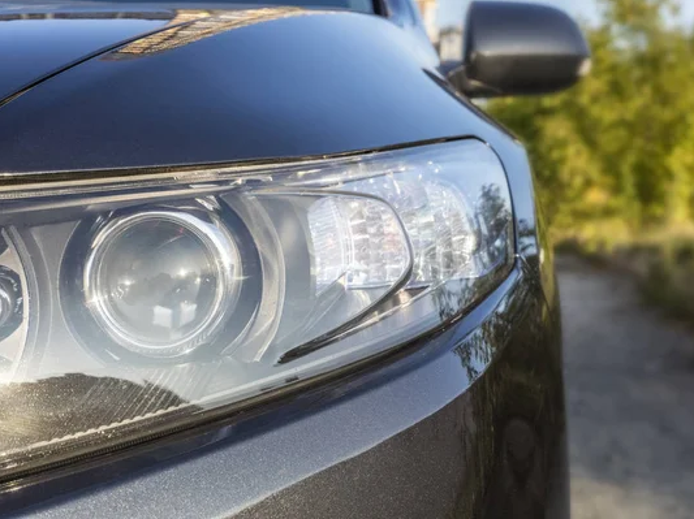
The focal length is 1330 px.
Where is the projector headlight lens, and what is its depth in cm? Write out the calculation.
Position in the image: (162, 281)
Edge pixels: (85, 293), (240, 268)
Apparent size = √((240 − 85)² + (293 − 268)²) = 157 px
Physical size ≈ 7.9 cm
Distance = focal length × physical size / apparent size = 1330 × 7.9 / 157 = 66.9 cm
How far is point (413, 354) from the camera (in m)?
0.708
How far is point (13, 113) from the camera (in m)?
0.666
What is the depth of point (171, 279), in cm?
66.7
